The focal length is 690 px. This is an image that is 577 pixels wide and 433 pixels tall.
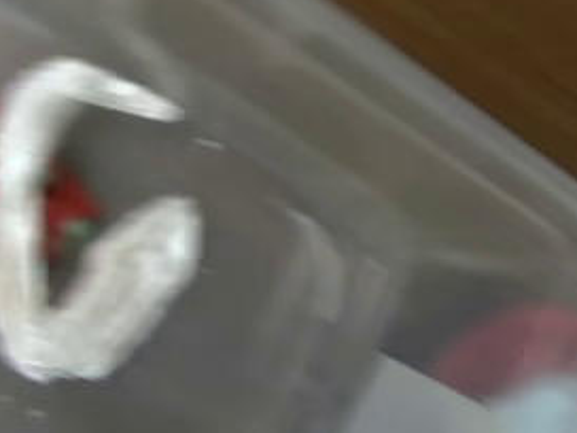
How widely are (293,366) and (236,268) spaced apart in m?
0.04

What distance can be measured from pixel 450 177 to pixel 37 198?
154mm

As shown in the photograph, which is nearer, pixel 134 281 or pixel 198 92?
pixel 134 281

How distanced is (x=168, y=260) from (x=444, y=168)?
0.11 meters

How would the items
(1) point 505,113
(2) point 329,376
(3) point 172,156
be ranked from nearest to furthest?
(3) point 172,156 → (2) point 329,376 → (1) point 505,113

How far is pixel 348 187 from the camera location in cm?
25.0

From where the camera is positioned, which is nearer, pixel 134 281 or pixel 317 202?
pixel 134 281

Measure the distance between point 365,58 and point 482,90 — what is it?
0.159ft

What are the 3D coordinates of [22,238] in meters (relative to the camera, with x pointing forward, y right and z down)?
(0.174, -0.070, 0.006)

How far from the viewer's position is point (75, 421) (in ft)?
0.71

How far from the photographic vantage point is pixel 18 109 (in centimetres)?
18.0

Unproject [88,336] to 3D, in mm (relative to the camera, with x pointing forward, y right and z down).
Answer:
(195, -59, 35)

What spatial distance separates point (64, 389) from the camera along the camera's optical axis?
21.6 centimetres

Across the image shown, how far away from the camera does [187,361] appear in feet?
0.76

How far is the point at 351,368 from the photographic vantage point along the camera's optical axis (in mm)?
251

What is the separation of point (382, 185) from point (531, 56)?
3.06 inches

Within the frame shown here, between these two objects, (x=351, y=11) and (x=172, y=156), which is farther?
(x=351, y=11)

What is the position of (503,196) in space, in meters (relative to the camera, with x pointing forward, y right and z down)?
(0.275, 0.080, -0.007)

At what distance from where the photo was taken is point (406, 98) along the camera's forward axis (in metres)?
0.26

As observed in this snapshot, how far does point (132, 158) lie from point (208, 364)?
7.4 centimetres

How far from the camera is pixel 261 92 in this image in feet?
0.78

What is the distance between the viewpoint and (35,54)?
0.21 m

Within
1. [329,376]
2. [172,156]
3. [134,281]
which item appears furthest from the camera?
[329,376]
